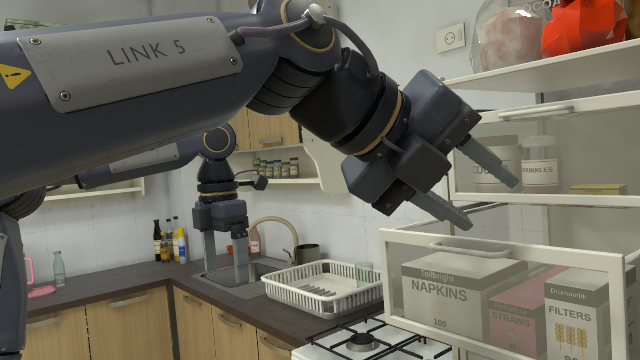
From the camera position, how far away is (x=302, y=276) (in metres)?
2.08

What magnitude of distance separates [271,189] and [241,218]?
1.92 meters

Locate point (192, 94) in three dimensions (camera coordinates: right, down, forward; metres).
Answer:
(-0.067, -0.045, 0.233)

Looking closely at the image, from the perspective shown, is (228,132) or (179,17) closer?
(179,17)

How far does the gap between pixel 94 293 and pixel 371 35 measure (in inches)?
72.37

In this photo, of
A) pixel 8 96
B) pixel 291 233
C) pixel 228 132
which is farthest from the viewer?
pixel 291 233

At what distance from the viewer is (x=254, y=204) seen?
111.94 inches

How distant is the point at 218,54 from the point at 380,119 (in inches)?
5.03

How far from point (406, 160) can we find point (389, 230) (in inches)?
9.04

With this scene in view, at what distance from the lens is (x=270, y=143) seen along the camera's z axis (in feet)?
6.89

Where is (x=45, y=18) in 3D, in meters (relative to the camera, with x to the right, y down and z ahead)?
(-1.599, -0.941, 2.573)

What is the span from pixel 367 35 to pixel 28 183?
187.4cm

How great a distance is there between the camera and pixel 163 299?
241.6cm

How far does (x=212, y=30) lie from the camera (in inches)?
9.61

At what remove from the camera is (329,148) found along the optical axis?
2017 millimetres

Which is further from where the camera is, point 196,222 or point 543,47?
point 196,222

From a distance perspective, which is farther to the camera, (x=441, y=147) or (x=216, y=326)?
(x=216, y=326)

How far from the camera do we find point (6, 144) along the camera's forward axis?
175 millimetres

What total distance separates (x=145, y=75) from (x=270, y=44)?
0.279ft

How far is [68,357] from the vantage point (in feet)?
7.00

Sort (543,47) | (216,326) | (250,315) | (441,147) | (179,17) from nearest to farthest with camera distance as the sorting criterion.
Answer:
(179,17)
(441,147)
(543,47)
(250,315)
(216,326)

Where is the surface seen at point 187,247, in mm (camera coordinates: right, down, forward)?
(-850, 433, 2833)

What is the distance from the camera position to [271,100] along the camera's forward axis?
0.31 metres
